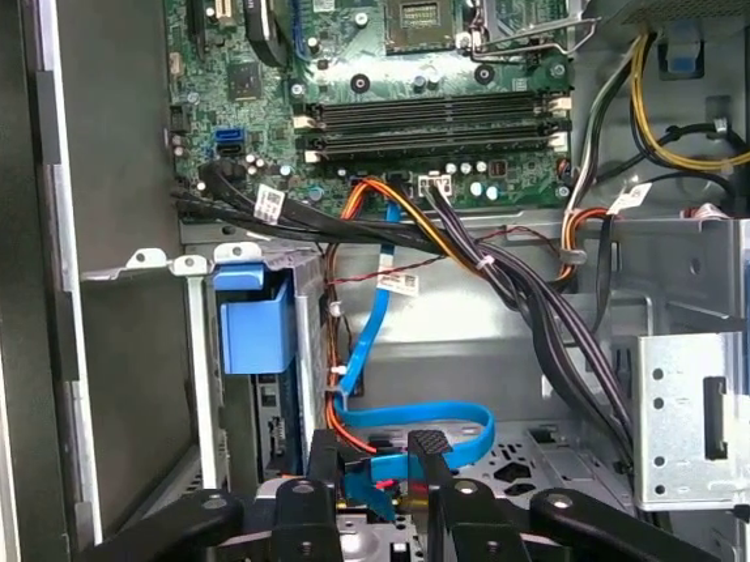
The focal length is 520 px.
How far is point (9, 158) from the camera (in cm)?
17.3
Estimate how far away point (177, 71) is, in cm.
32.3
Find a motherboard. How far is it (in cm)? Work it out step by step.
Position in the image: (323, 72)
Edge pixels: (169, 73), (570, 73)
Size in the image = 570 − 169 = 401 px
Real size ≈ 24.6 cm
Distance from the camera = focal length × real size ÷ size in the image = 520 × 24.6 ÷ 401 = 31.9 cm
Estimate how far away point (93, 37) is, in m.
0.231
